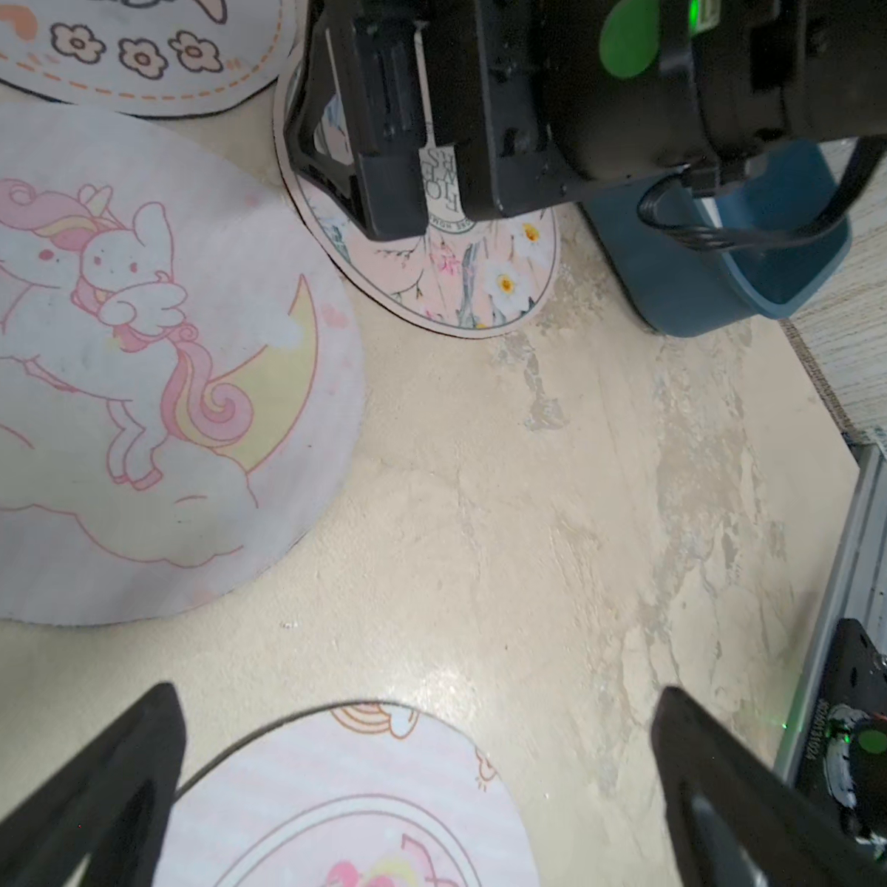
Which way and how far, horizontally and vertically, to line the fingers up with the pink coaster @ (x=351, y=799) in inches? No need to be exact. Digits only. Use signs: + is left and down.
Answer:
1, 4
depth of the pink coaster @ (x=351, y=799)
[inches] No need to be exact. Digits only.
Answer:
7
